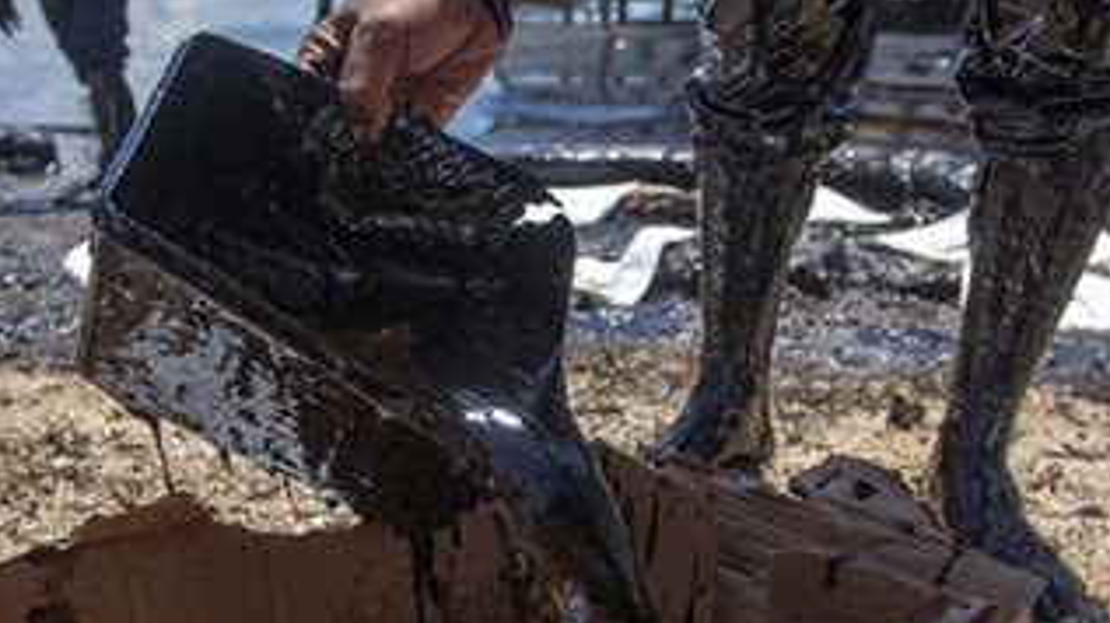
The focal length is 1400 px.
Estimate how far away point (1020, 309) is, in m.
1.202
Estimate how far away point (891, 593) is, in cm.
89.0
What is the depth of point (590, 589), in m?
0.893
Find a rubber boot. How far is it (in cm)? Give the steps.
Location: (1013, 348)
Edges: (985, 551), (1041, 162)
Span in pixels = sqrt((1041 - 985)^2 + (551 - 162)^2) = 393 px
Real span ≈ 34.0 cm
Distance from the camera = focal length * real span / span in pixels = 1400 * 34.0 / 393 = 121.1 cm
